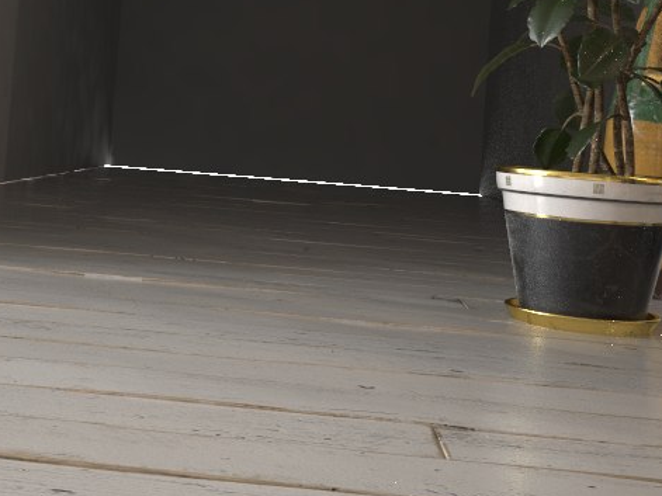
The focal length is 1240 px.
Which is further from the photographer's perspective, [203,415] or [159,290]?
[159,290]

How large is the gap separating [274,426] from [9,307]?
82 centimetres

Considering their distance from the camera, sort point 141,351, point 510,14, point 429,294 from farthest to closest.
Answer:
point 510,14 → point 429,294 → point 141,351

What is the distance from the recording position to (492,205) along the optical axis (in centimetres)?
738

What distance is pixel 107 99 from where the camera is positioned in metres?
8.51

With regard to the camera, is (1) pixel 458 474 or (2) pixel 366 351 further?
(2) pixel 366 351

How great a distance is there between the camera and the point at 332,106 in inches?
350

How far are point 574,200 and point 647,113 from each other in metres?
0.75

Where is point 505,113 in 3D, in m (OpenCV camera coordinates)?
(1.10, -0.86, 8.01)

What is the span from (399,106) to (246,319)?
22.3 feet

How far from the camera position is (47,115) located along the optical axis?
21.2ft

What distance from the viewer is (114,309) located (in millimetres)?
2162

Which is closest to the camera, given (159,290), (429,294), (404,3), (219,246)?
(159,290)

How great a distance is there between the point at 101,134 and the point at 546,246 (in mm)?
6343

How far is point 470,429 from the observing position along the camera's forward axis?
153cm

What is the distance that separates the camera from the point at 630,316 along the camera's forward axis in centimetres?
245

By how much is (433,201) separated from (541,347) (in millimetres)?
5086

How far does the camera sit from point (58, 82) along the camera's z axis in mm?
6691

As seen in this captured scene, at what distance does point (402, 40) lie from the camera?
29.1 feet

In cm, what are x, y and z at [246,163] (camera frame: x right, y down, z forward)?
(-60, -60, 891)

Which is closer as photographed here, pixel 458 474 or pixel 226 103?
pixel 458 474

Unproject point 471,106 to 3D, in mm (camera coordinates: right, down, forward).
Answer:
(993, -1004, 8912)

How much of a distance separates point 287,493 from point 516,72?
672cm
